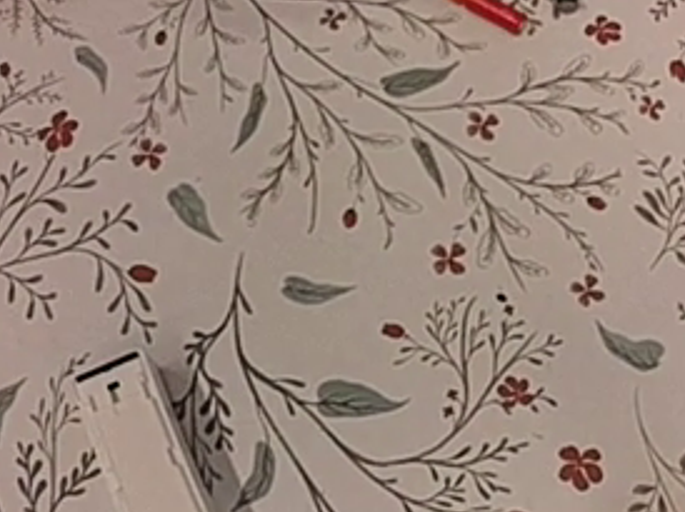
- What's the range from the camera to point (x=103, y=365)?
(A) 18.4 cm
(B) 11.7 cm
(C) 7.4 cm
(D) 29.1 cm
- D
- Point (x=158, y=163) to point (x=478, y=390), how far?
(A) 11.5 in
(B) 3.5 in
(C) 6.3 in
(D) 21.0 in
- C
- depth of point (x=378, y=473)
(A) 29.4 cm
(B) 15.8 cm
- A
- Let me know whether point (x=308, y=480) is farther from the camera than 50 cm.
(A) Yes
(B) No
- B
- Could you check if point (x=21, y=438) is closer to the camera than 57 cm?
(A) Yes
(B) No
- A
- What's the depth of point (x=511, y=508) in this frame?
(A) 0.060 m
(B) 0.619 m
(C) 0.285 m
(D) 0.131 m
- C
